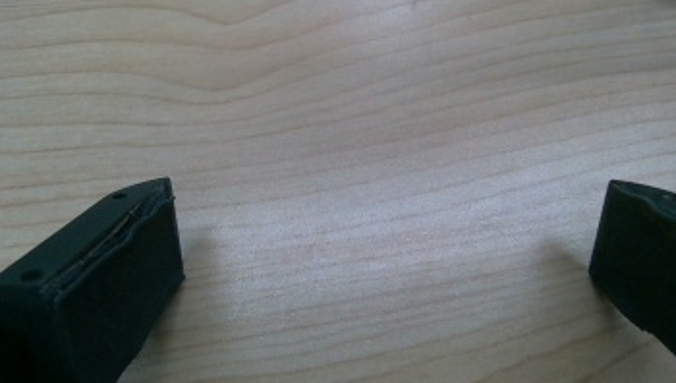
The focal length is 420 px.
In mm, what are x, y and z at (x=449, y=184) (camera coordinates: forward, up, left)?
(105, 2, -28)

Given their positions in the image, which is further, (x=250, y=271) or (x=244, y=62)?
(x=244, y=62)

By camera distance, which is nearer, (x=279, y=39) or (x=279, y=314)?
(x=279, y=314)

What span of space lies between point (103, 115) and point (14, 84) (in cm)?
3.0

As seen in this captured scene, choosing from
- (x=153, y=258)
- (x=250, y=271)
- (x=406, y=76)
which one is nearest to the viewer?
(x=153, y=258)

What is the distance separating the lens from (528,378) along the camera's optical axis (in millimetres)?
88

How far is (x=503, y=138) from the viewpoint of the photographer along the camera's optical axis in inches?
4.34

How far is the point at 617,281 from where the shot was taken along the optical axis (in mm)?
77

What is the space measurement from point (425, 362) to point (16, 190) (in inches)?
4.24

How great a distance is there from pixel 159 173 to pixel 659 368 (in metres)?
0.123

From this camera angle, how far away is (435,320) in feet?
0.304

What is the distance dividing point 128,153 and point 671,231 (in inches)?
4.60

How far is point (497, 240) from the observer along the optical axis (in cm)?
10.0

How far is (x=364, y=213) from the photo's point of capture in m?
0.103

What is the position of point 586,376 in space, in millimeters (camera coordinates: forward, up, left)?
(88, -39, -52)

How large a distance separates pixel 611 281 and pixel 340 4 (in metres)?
0.104

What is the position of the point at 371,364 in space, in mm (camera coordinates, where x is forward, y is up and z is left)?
(89, -37, -7)

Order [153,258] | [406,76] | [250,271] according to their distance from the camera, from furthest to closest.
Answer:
[406,76]
[250,271]
[153,258]

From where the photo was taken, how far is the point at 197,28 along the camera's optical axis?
0.415 feet

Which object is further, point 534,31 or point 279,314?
point 534,31

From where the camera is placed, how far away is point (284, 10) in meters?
0.129

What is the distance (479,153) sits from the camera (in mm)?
109

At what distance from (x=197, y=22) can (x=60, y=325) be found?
101mm
